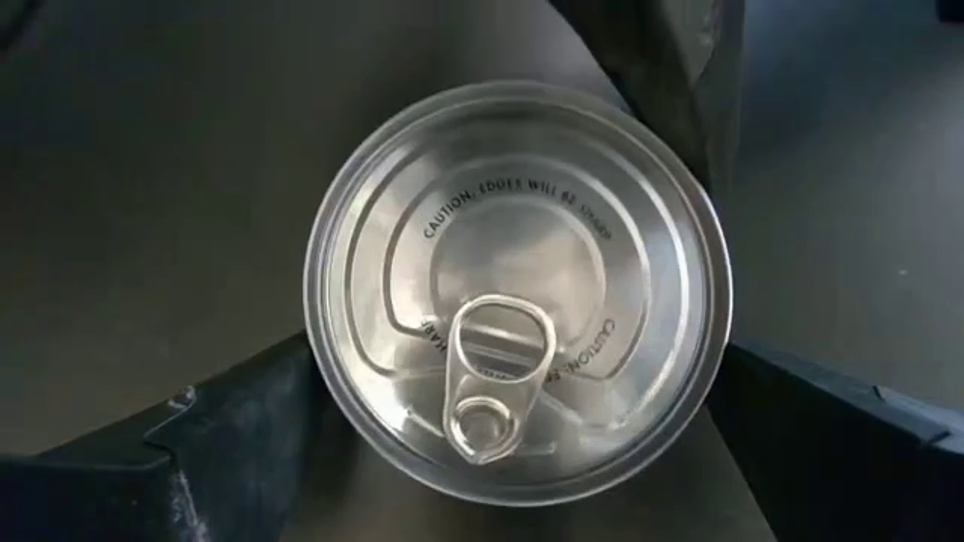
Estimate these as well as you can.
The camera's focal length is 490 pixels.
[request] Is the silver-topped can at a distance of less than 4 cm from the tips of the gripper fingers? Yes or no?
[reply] Yes
